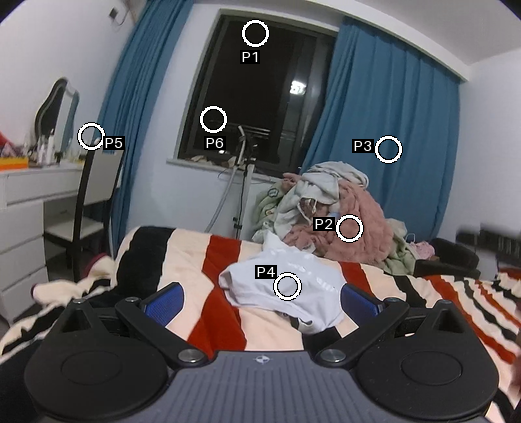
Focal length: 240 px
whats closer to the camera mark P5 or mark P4 Mark P4.
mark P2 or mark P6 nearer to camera Mark P2.
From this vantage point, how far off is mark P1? 5.3 ft.
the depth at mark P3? 5.7 ft.
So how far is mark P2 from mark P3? 3.3 ft.
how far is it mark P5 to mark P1 5.3 ft.
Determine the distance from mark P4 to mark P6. 5.6 ft.
